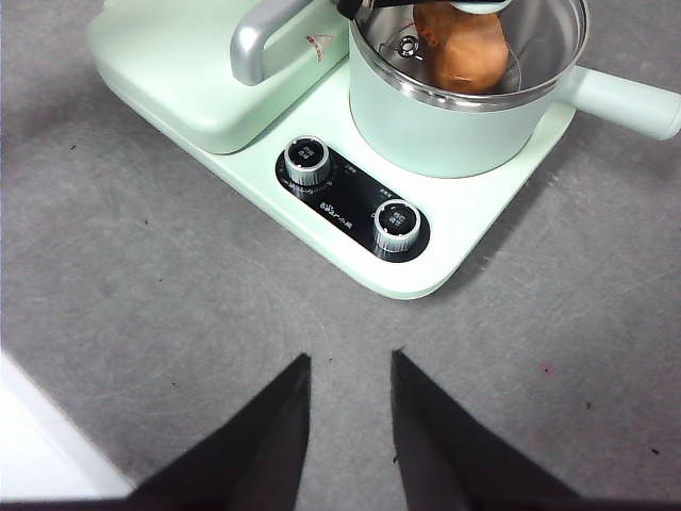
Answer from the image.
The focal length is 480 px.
Of the tabletop @ 137,320 and the potato @ 459,50, the shallower in depth is the potato.
In this image, the depth of the spot at 519,71 is roughly thirty-six centimetres.
As the crow flies, the potato @ 459,50 to the spot at 321,374 is twenty-five centimetres.
Between the tabletop @ 137,320 and the spot at 63,21, the distance is thirty-six centimetres.
In camera coordinates, the spot at 565,438 has a depth of thirty-five centimetres.
The spot at 44,365 has a depth from the camera of thirty-seven centimetres.
The spot at 398,428 has a depth from the camera of eleven centimetres.
